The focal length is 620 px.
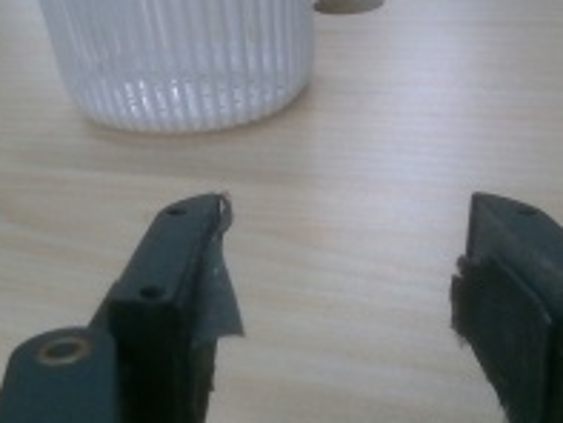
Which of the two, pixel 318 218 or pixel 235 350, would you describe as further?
pixel 318 218

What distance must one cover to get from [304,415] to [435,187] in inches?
4.37

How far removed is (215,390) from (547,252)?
0.369ft

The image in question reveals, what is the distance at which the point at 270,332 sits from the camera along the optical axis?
184 millimetres

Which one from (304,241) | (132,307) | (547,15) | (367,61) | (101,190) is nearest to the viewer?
(132,307)

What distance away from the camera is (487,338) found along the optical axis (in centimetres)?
9.2

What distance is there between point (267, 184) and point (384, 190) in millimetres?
47

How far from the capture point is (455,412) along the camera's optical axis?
0.155 metres

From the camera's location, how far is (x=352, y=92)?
1.017 ft

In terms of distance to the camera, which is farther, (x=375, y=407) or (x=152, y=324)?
(x=375, y=407)

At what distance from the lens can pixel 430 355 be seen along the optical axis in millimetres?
171

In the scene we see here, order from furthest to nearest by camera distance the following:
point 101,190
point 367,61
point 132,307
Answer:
1. point 367,61
2. point 101,190
3. point 132,307

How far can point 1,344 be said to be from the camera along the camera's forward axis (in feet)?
0.630

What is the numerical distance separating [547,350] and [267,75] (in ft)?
0.723

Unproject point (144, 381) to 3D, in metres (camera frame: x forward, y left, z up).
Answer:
(0.071, 0.016, -0.019)

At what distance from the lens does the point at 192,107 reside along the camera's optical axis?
274mm

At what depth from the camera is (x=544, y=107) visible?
27.8 cm

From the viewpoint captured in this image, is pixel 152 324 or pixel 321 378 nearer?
pixel 152 324

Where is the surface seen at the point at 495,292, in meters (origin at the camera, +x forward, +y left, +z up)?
(0.089, -0.031, -0.012)

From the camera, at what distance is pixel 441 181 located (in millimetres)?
239

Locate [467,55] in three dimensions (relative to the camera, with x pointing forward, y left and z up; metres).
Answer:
(0.333, -0.101, 0.084)

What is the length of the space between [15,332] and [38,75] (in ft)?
0.735

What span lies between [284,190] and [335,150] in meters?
0.035
